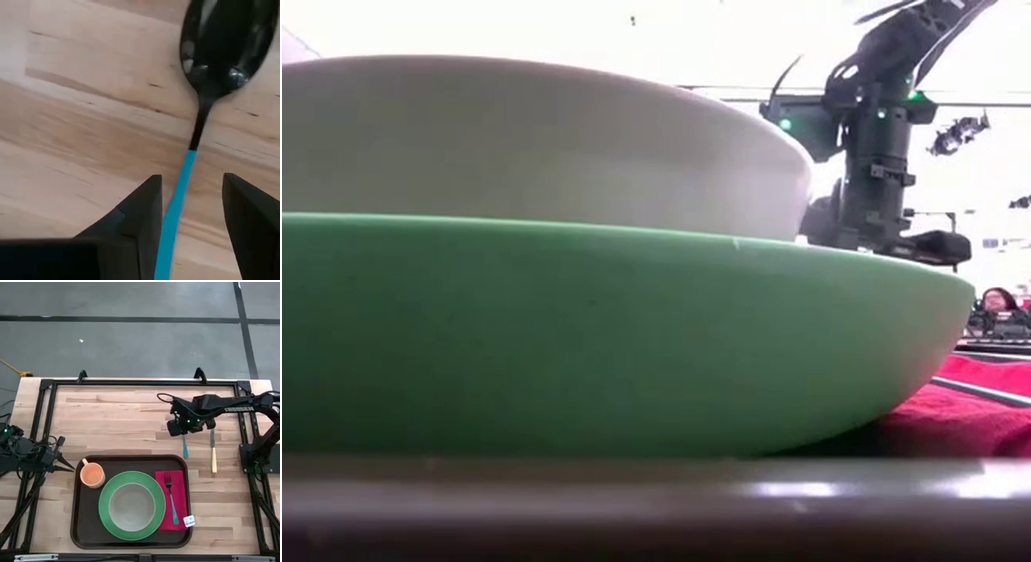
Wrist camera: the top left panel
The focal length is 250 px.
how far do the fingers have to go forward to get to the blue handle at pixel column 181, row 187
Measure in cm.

3.4

